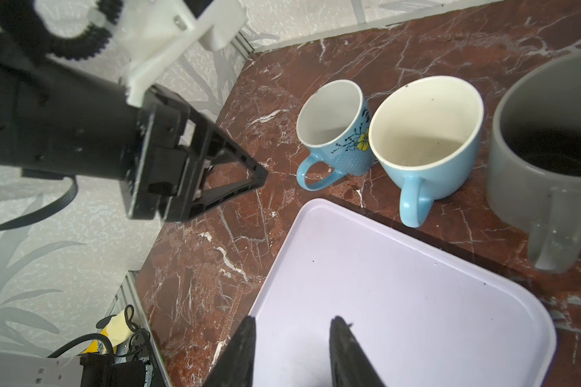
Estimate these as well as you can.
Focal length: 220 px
**Operator check: the lavender tray seen at x=408, y=291 left or right of TCP? Answer in a sentence.**
Horizontally, the lavender tray seen at x=408, y=291 is offset from the gripper to the right.

**How far forward must the end effector still travel before its fingertips draw even with the lavender tray seen at x=408, y=291? Answer in a sentence.**
Looking down the gripper's axis, the fingertips are behind the lavender tray seen at x=408, y=291 by 0.11 m.

